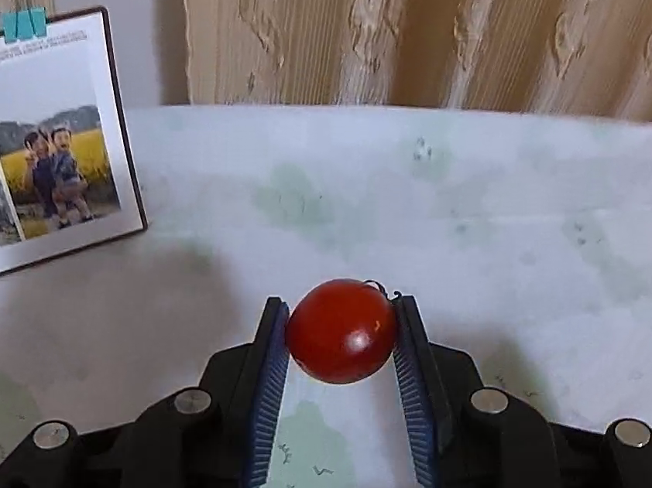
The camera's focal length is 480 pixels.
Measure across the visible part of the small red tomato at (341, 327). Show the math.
Physical size: about 2.7 cm
Endpoints: (341, 279), (341, 383)
Size in pixels = 383 - 279 = 104 px
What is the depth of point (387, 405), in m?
0.228
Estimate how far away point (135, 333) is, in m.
0.238
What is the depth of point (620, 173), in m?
0.415
